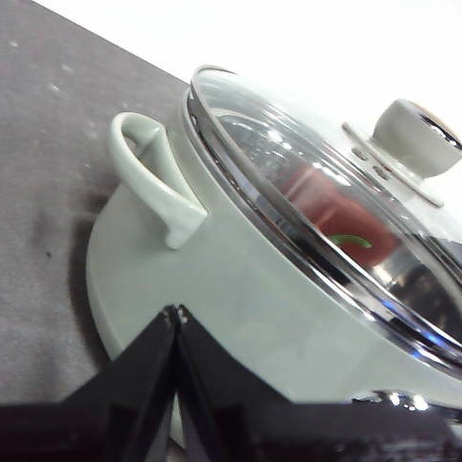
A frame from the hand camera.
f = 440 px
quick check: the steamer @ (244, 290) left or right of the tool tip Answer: right
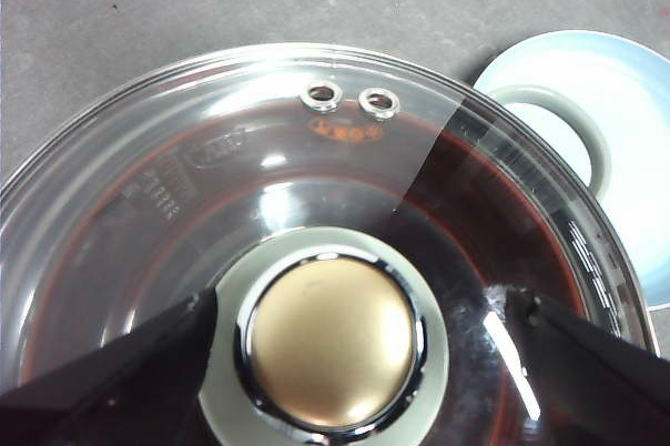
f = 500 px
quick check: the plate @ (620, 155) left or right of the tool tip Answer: right
